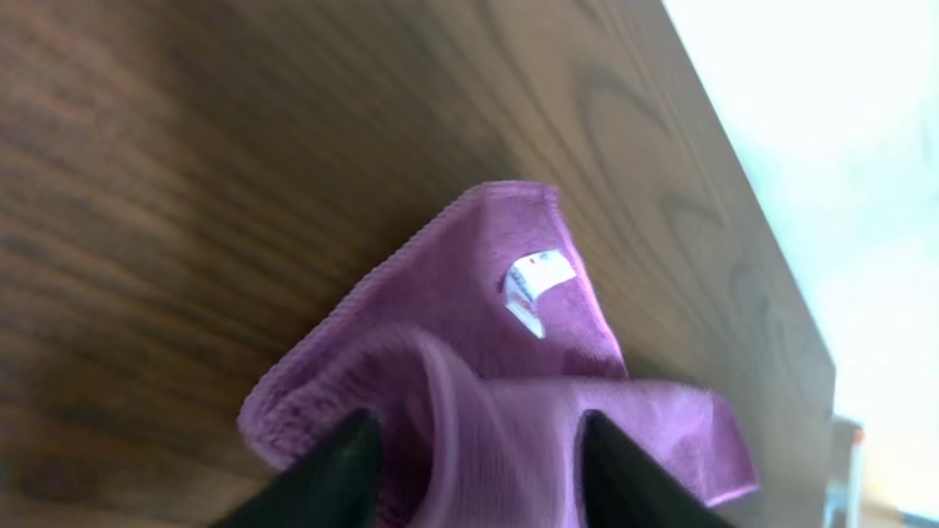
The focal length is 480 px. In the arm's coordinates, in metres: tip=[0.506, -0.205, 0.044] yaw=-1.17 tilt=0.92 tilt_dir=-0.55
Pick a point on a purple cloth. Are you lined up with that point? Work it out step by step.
Purple cloth: pixel (421, 352)
Spot straight below the gripper: (371, 402)
Offset right in the image ~ 0.010 m
Offset up in the image ~ 0.012 m
Image right, in the arm's axes = (cos(yaw), sin(yaw)) = (cos(-1.17), sin(-1.17)) = (0.390, -0.921)
Image up, in the arm's axes = (-sin(yaw), cos(yaw)) = (0.921, 0.390)
Move = offset right * image right + offset up * image up = 0.010 * (0.390, -0.921) + 0.012 * (0.921, 0.390) = (0.015, -0.005) m
Goal = tip + move = (0.506, -0.205) + (0.015, -0.005) = (0.521, -0.210) m
Length of the move = sqrt(0.015**2 + (-0.005)**2) = 0.016 m
Lined up (within 0.02 m)? 0.016 < 0.02, so yes
